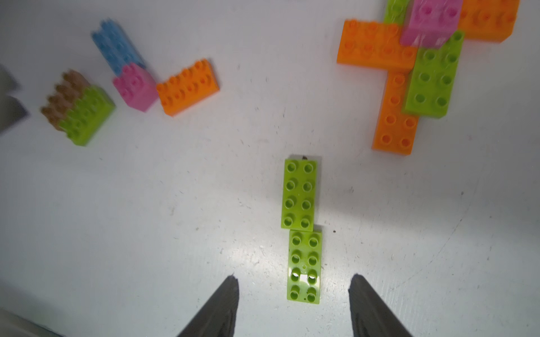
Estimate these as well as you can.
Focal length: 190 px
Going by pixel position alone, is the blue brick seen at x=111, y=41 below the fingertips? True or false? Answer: False.
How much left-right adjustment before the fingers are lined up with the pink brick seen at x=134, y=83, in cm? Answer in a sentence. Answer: Relative to the jaws, the side-to-side position of the pink brick seen at x=134, y=83 is 15.4 cm to the left.
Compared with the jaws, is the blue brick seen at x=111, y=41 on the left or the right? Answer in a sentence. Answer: Horizontally, the blue brick seen at x=111, y=41 is offset from the gripper to the left.
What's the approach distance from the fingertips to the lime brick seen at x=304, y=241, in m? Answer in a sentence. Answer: Along where the gripper points, the separation between its tips and the lime brick seen at x=304, y=241 is 0.070 m.
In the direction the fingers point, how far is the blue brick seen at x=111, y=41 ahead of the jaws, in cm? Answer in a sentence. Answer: The blue brick seen at x=111, y=41 lies ahead of the gripper tips, along the gripper axis, by 18.9 cm.
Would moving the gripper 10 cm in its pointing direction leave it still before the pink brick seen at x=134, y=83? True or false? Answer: true
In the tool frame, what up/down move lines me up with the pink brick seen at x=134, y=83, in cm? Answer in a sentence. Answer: For the arm to point straight at the pink brick seen at x=134, y=83, its up/down shift in the gripper's frame is 7.7 cm up.
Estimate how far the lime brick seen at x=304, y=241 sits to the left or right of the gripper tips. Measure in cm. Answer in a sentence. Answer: Compared with the fingertips, the lime brick seen at x=304, y=241 sits off to the side by 2.2 cm to the right.
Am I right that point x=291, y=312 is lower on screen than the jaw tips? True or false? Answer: True.
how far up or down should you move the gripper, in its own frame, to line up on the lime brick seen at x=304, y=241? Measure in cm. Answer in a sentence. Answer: The TCP, moving up or down in the end effector's frame to center on the lime brick seen at x=304, y=241, needs to go 4.6 cm down.
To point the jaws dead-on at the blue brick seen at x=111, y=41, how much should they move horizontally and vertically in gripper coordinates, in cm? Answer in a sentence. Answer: Aligning the claw with the blue brick seen at x=111, y=41 in the gripper frame takes 19.2 cm to the left and 11.6 cm up.
